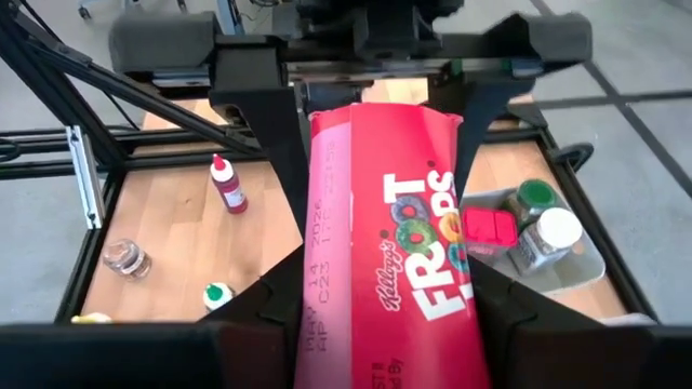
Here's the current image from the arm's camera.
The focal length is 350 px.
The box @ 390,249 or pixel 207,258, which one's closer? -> box @ 390,249
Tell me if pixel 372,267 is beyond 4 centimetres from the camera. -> yes
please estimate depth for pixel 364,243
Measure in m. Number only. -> 0.069
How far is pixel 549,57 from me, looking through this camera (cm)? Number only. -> 13.2
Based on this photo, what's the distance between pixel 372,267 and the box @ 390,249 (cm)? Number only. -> 0.5
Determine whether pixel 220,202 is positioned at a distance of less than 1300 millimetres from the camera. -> yes
